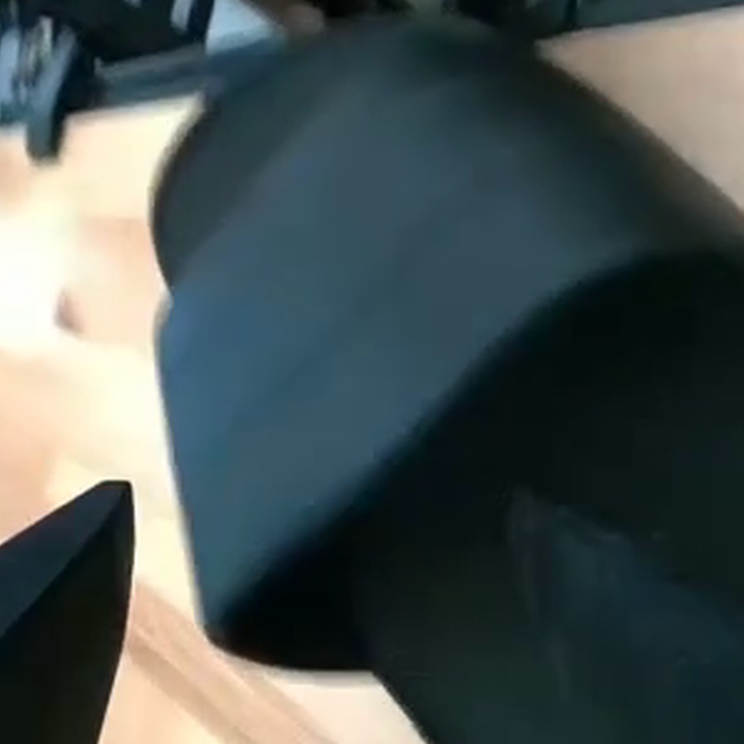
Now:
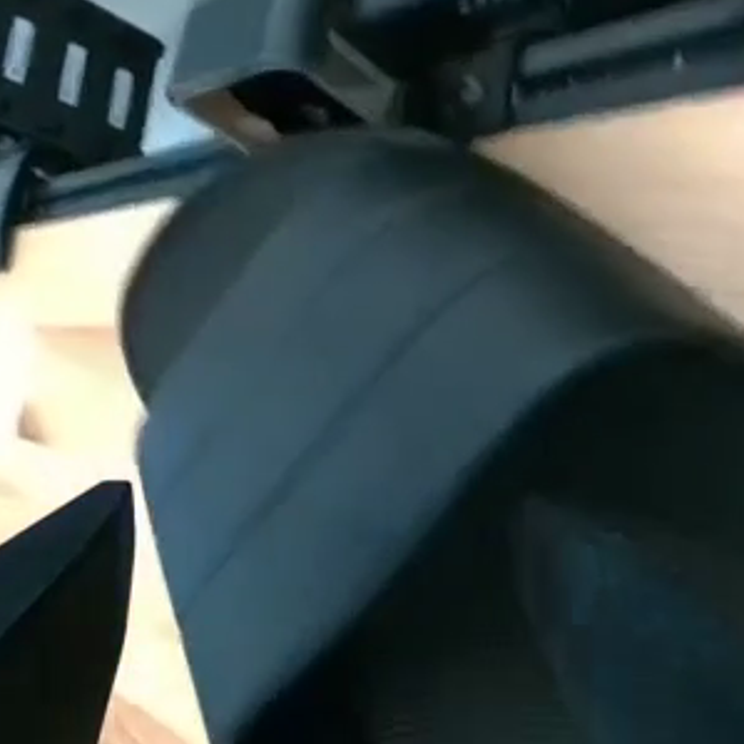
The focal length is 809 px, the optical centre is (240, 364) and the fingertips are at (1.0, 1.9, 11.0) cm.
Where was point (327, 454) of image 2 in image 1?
[333, 347]
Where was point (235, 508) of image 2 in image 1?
[238, 396]
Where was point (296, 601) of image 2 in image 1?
[292, 488]
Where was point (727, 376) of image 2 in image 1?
out of view
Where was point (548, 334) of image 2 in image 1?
[563, 238]
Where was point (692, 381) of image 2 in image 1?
[715, 299]
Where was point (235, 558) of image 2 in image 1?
[236, 446]
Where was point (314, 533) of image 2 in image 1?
[312, 424]
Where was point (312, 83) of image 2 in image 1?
out of view
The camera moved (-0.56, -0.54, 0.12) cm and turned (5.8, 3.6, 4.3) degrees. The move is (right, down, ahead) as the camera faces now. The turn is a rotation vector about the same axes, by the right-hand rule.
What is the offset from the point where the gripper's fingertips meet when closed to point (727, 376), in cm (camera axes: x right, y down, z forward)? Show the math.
In image 1: out of view, so can't triangulate
Depth by eye ≈ 11.5 cm
Right of the camera = (x − centre x) × depth ÷ focal length = (727 − 240) × 11.5 ÷ 809 = 6.9 cm
Down from the camera = (y − centre y) × depth ÷ focal length = (376 − 364) × 11.5 ÷ 809 = 0.2 cm
From the fingertips = (right, down, depth) − fingertips = (6.9, 0.2, 11.5) − (1.0, 1.9, 11.0) = (5.9, -1.7, 0.5) cm
Is that point where the fingertips would close? no
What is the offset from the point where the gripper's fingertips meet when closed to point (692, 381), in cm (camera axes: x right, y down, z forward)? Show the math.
In image 1: (715, 299)
Lens distortion: small
Corrected for the turn = (715, 299) rotated by (-5.8, -3.6, -4.3) degrees = (644, 350)
Parallax in x = 644 − 692 = -48 px
Pixels from centre = 644 − 240 = 404 px
Depth = (focal length × move right − pixels from centre × move ahead) ÷ parallax = (809 × (-0.56) − 404 × 0.12) ÷ (-48) = (-453.04 − 48.48) ÷ (-48) = -501.52 ÷ (-48) = 10.4 cm
Right of the camera = (x − centre x) × depth ÷ focal length = (692 − 240) × 10.4 ÷ 809 = 5.8 cm
Down from the camera = (y − centre y) × depth ÷ focal length = (381 − 364) × 10.4 ÷ 809 = 0.2 cm
From the fingertips = (right, down, depth) − fingertips = (5.8, 0.2, 10.4) − (1.0, 1.9, 11.0) = (4.8, -1.7, -0.6) cm
Is that point where the fingertips would close? maybe
